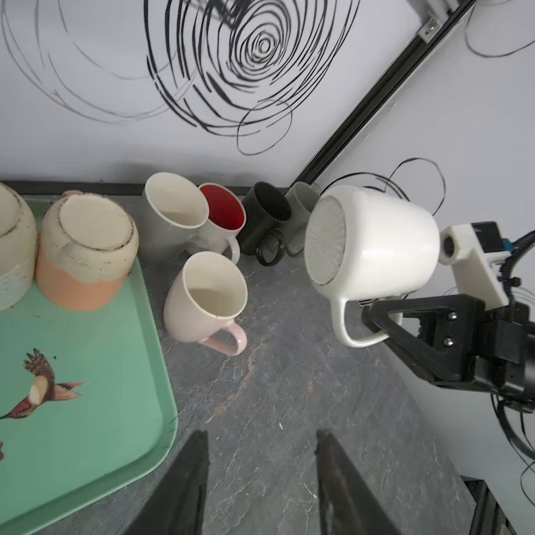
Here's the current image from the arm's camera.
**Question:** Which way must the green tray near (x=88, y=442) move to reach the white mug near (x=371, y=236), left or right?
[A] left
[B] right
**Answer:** [B] right

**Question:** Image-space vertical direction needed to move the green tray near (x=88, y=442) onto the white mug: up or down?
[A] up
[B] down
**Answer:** [A] up

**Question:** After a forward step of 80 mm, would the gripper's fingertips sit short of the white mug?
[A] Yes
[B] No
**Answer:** [A] Yes

